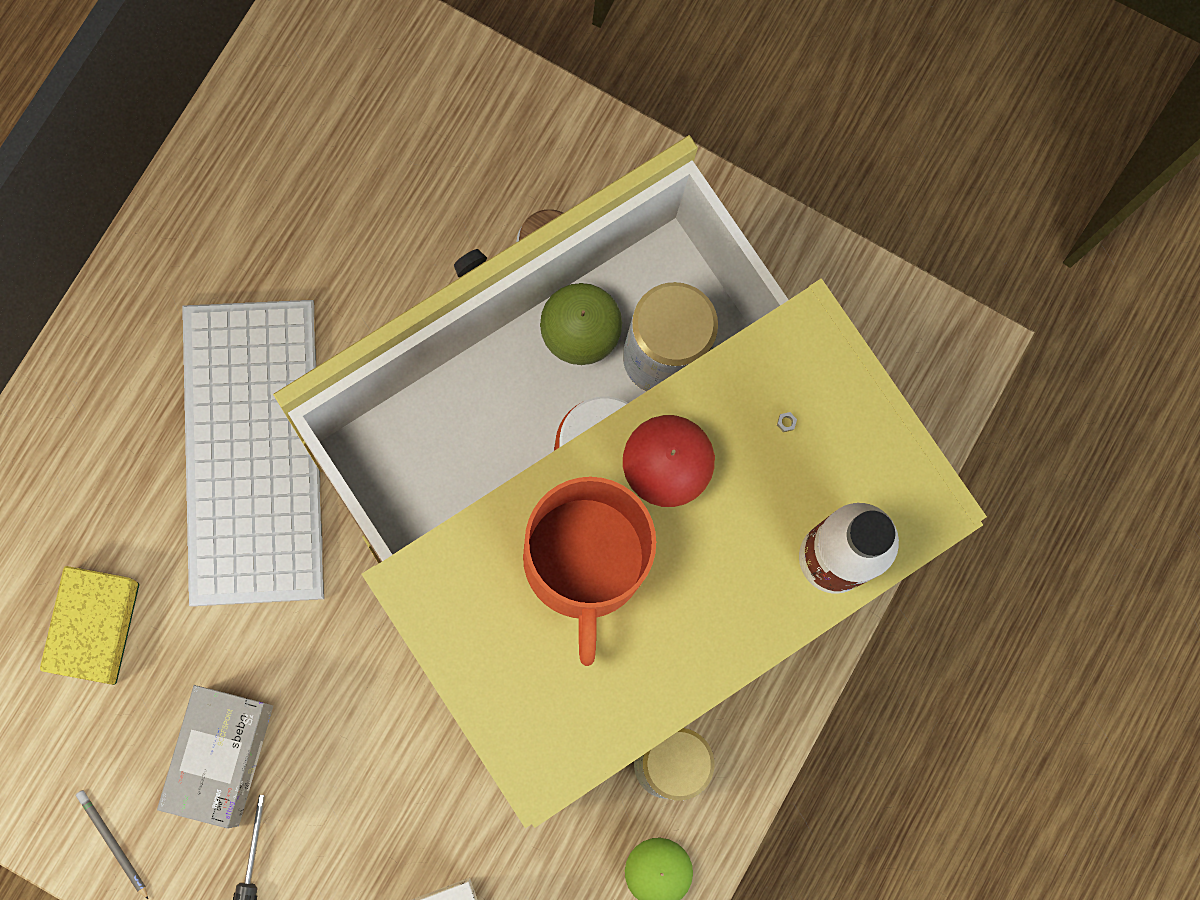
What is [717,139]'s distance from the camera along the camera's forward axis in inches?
111.00

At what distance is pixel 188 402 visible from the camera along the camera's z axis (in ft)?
6.028

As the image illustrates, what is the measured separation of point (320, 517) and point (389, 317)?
21.6cm

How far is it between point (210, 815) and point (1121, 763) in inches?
58.63

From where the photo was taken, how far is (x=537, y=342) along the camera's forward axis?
1535 mm

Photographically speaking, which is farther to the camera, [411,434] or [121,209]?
[121,209]

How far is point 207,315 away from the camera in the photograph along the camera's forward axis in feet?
6.070

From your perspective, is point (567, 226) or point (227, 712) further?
point (227, 712)

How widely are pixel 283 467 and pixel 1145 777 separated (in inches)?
57.92

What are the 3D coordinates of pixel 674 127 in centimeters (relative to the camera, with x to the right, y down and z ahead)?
(11.3, -49.0, 281.9)

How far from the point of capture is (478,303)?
1.418 meters

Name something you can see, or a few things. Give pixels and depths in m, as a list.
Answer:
- box (215, 757): 1.719 m
- can (668, 333): 1.417 m

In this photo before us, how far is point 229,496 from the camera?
182.1cm

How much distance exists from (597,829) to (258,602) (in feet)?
1.306

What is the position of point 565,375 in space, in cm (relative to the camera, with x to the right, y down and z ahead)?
(-2.9, -6.2, 153.2)

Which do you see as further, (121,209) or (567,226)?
(121,209)

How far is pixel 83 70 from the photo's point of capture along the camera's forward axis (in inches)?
63.60

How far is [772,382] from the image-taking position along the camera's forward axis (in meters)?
1.377
